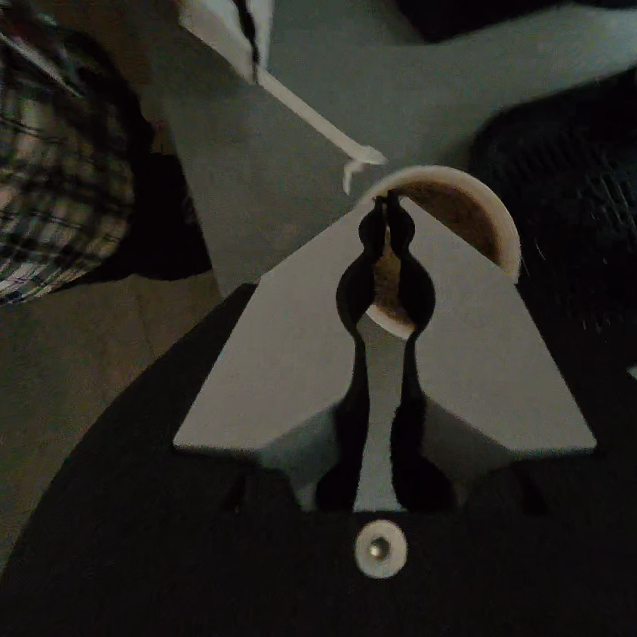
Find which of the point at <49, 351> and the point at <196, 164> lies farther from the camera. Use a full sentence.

Of the two, the point at <49, 351> and the point at <196, 164>, the farther is the point at <49, 351>.

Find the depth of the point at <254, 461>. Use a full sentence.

Seen from the camera, the point at <254, 461> lies at a depth of 69 mm.

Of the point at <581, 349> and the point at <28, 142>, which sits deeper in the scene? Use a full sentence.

Between the point at <581, 349> and the point at <28, 142>, the greater distance from the camera belongs to the point at <28, 142>.

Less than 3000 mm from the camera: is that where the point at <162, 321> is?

Yes

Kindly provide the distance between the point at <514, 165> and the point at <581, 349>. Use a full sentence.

A straight line from the point at <514, 165> to the point at <581, 349> would be 261 mm long.

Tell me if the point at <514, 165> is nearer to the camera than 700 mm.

Yes

